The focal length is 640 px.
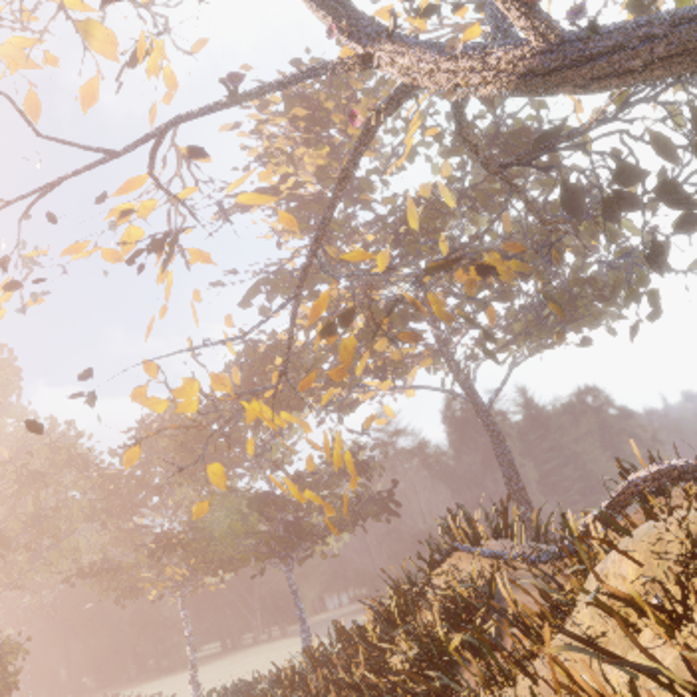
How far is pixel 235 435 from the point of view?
4008 centimetres

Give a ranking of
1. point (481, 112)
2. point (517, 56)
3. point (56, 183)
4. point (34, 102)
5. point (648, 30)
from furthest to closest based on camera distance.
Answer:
point (481, 112) > point (34, 102) > point (56, 183) > point (517, 56) > point (648, 30)

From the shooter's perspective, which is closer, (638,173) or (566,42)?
(566,42)

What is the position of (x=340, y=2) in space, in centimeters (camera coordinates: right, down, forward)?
(-21, -675, 1195)

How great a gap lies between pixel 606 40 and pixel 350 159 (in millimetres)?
4999

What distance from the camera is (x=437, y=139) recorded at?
32169mm

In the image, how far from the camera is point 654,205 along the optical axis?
33.1 meters

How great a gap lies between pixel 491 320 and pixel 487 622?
10716 mm

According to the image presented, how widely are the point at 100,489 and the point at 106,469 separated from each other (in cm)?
171

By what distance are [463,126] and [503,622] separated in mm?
9434

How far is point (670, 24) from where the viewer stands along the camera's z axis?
874 cm

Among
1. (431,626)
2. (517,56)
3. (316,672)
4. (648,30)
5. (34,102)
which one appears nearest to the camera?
(648,30)

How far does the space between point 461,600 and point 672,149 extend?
10076 millimetres

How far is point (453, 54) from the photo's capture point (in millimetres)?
9576

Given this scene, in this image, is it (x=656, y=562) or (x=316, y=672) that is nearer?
(x=656, y=562)

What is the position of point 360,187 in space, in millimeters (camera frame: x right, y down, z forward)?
(412, -9501, 36857)

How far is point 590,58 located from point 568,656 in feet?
26.4

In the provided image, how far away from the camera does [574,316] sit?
3632 cm

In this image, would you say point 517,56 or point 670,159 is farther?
point 670,159

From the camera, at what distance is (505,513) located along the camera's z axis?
17086mm

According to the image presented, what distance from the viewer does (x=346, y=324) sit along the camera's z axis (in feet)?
56.6

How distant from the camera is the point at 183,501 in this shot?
178 ft

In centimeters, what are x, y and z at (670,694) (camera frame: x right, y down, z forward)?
(309, 340, 743)
